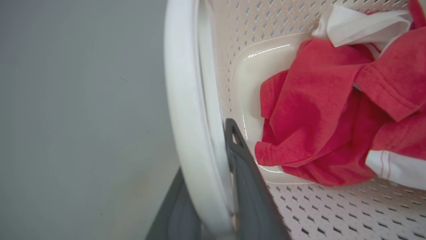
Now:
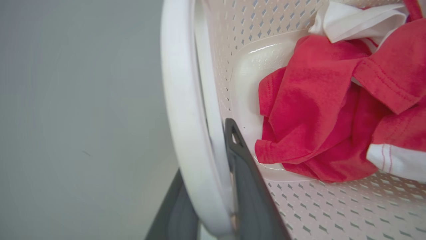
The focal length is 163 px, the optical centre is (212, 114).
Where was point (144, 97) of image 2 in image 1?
[158, 43]
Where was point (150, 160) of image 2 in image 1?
[160, 78]
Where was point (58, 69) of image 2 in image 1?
[106, 26]
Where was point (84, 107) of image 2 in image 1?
[122, 48]
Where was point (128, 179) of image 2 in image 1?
[146, 88]
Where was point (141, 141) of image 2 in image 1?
[156, 67]
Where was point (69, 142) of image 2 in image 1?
[111, 67]
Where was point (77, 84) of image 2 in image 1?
[118, 35]
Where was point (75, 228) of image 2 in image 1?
[111, 119]
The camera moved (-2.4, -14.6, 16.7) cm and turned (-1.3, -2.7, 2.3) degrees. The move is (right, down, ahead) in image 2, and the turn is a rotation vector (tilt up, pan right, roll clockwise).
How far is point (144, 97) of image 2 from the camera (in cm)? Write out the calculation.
In image 1: (158, 43)
Lens distortion: small
With the camera's turn undone = (158, 43) rotated by (1.3, 2.7, -2.3) degrees = (163, 42)
Parallax in y = 42 − 97 = -55 px
Pixels from centre = 42 − 114 = -72 px
Depth = (focal length × move down − pixels from centre × move ahead) / parallax = (163 × (-14.6) − (-72) × 16.7) / (-55) = (-2379.8 − (-1202.4)) / (-55) = -1177.4 / (-55) = 21.4 cm
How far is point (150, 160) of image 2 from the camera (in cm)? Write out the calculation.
In image 1: (160, 78)
Lens distortion: small
With the camera's turn undone = (160, 78) rotated by (1.3, 2.7, -2.3) degrees = (167, 77)
Parallax in y = 77 − 160 = -83 px
Pixels from centre = 77 − 114 = -37 px
Depth = (focal length × move down − pixels from centre × move ahead) / parallax = (163 × (-14.6) − (-37) × 16.7) / (-83) = (-2379.8 − (-617.9)) / (-83) = -1761.9 / (-83) = 21.2 cm
